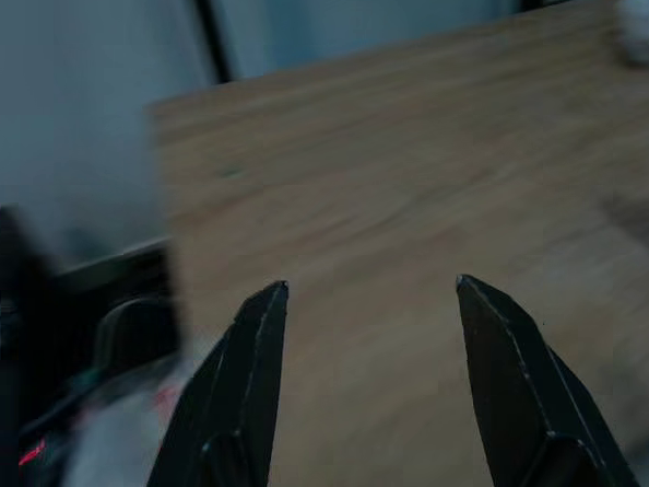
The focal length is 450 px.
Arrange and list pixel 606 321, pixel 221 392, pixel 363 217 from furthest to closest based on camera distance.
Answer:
pixel 363 217 > pixel 606 321 > pixel 221 392

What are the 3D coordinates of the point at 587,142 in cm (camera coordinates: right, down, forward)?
(21.6, -8.3, 35.8)

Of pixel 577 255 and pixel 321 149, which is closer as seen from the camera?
pixel 577 255

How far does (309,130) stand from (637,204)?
0.277 metres

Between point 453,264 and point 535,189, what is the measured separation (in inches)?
3.98

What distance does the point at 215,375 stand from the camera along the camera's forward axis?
0.077 m

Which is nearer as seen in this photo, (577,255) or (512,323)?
(512,323)

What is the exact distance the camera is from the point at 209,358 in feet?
0.268

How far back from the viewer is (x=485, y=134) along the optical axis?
1.274 feet

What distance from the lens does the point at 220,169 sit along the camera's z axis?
0.398 m

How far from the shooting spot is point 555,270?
0.256m

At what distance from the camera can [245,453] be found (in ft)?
0.226

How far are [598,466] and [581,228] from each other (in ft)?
0.845

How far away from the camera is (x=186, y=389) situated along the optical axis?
7.6 centimetres

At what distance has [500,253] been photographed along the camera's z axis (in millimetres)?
273

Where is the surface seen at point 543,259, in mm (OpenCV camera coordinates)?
(131, 10, 264)

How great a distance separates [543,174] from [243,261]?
0.230m

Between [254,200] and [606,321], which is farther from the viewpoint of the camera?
[254,200]

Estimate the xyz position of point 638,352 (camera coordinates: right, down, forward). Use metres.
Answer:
(0.149, 0.052, 0.208)

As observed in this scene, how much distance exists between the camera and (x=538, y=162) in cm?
34.5

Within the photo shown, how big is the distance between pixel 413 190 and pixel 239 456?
0.941 feet

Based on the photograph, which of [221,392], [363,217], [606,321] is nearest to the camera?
[221,392]

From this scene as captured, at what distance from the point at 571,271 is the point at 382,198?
0.445 feet
